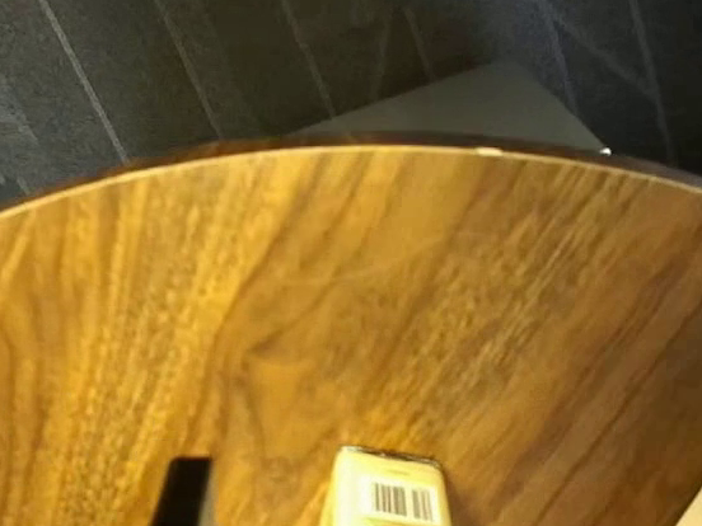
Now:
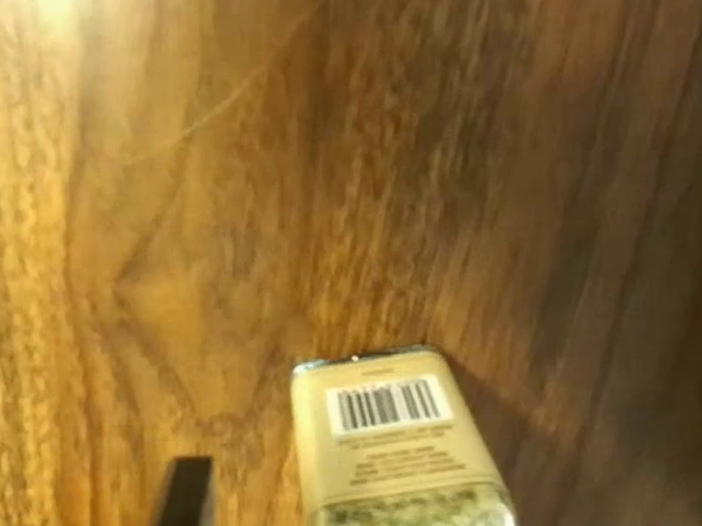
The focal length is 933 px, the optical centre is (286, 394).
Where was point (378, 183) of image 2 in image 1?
[443, 351]
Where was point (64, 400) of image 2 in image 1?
[178, 414]
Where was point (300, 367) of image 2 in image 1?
[345, 448]
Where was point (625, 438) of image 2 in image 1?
out of view
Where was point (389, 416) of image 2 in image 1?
[401, 509]
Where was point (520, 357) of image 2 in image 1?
[491, 488]
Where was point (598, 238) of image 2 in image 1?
[569, 432]
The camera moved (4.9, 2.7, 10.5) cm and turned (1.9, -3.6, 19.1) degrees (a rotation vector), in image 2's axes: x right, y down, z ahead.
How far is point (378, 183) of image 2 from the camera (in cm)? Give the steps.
Match in image 1: (443, 351)
Lens distortion: small
Corrected for the turn = (443, 351) rotated by (-1.9, 3.6, -19.1) degrees = (485, 322)
Parallax in y = 322 - 183 = 139 px
Pixels from centre = 322 - 394 = -72 px
Depth = (focal length * move down - pixels from centre * move ahead) / parallax = (933 * 2.7 - (-72) * 10.5) / 139 = (2519.1 - (-756)) / 139 = 3275.1 / 139 = 23.6 cm
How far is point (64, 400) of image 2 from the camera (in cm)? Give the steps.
Match in image 1: (178, 414)
Lens distortion: small
Corrected for the turn = (178, 414) rotated by (-1.9, 3.6, -19.1) degrees = (253, 469)
Parallax in x = 253 - 64 = 189 px
Pixels from centre = 253 - 286 = -33 px
Depth = (focal length * move right - pixels from centre * move ahead) / parallax = (933 * 4.9 - (-33) * 10.5) / 189 = (4571.7 - (-346.5)) / 189 = 4918.2 / 189 = 26.0 cm
